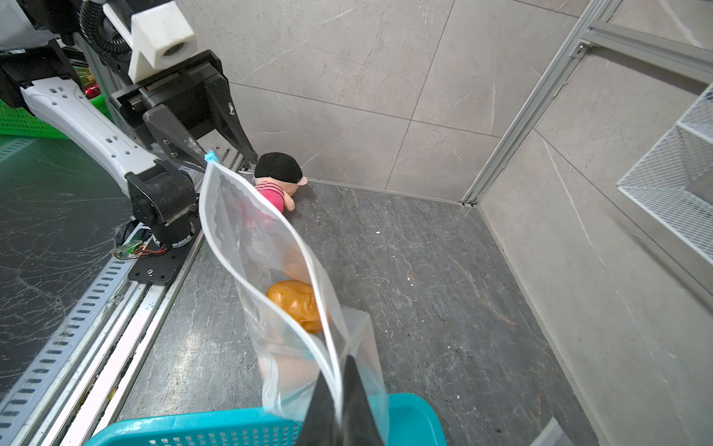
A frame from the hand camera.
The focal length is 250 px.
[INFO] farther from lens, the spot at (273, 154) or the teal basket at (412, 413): spot at (273, 154)
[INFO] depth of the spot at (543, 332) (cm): 51
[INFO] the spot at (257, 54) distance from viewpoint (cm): 57
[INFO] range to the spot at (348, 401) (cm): 7
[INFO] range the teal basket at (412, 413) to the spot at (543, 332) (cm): 40
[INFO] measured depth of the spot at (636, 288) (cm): 40
